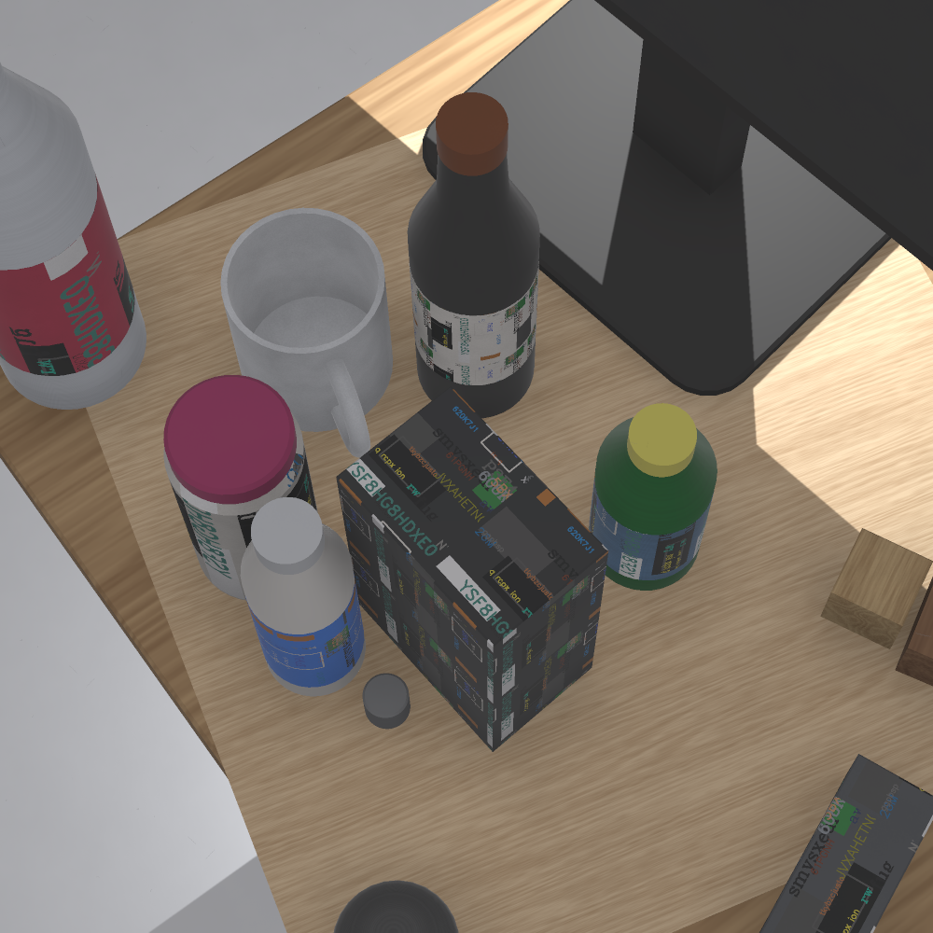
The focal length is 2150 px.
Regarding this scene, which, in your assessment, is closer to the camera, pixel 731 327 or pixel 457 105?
pixel 457 105

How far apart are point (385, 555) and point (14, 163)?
228 millimetres

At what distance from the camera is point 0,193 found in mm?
908

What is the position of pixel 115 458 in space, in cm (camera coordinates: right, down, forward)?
(-17.7, -0.4, 108.0)

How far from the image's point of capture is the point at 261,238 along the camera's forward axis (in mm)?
1038

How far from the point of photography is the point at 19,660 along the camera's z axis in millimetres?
1887

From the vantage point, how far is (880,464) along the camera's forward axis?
107.5 centimetres

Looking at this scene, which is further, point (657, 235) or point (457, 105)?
point (657, 235)

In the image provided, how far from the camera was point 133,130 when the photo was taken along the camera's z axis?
82.53 inches

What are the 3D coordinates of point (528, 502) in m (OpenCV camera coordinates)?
(0.026, 0.015, 0.895)

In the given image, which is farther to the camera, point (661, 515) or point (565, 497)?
point (565, 497)

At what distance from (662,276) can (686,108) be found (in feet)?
0.286

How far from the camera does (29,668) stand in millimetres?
1884

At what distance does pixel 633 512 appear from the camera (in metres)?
0.967

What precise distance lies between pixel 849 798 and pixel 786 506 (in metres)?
0.163

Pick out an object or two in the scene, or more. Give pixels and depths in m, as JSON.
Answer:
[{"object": "mug", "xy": [312, 304], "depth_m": 1.108}, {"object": "cylinder", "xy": [386, 701], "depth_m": 1.008}]

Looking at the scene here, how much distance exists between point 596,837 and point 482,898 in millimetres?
60

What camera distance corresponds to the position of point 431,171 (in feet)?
3.725
